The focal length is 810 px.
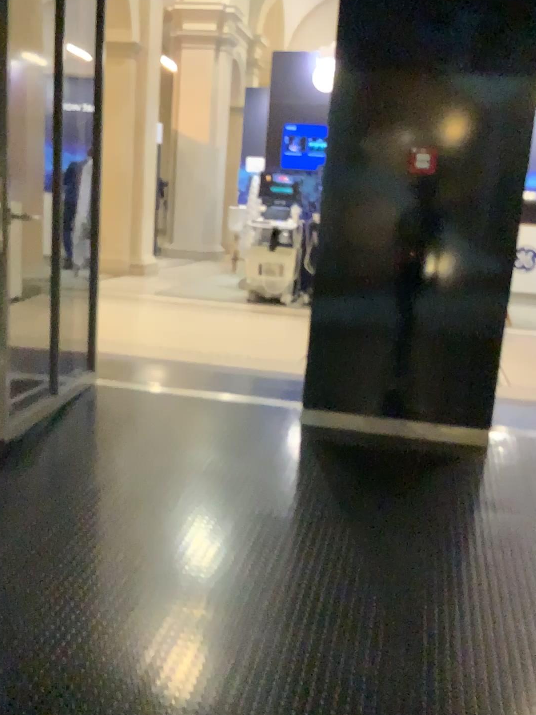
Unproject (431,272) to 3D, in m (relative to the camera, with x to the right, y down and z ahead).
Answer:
(0.86, -0.44, 4.28)

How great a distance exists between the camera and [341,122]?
4.26 meters

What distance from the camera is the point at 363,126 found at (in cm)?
422

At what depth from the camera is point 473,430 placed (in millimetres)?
4404

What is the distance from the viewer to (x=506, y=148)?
4116 millimetres

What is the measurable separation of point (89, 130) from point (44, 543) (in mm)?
2800

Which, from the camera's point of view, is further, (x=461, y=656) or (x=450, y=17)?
(x=450, y=17)

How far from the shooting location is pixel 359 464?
13.1 feet

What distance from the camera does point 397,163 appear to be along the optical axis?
421 cm

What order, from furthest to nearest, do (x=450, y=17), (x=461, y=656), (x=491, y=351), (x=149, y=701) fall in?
(x=491, y=351) > (x=450, y=17) > (x=461, y=656) > (x=149, y=701)

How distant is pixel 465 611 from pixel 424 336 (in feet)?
6.29

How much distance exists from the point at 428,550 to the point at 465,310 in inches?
62.0

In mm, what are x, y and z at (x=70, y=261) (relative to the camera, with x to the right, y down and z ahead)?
(-1170, -569, 4769)

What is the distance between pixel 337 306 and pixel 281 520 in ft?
4.73

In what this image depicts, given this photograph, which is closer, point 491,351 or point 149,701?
point 149,701

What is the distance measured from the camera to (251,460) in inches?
153

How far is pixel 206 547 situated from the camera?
302cm

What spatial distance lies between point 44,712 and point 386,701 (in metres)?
0.93

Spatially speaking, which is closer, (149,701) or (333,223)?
(149,701)

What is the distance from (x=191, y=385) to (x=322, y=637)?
2.64 m

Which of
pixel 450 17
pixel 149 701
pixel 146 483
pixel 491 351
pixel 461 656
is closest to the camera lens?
pixel 149 701

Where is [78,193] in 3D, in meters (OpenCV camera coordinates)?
(-1.13, -0.97, 4.78)

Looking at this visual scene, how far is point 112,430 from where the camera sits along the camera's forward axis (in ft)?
13.7
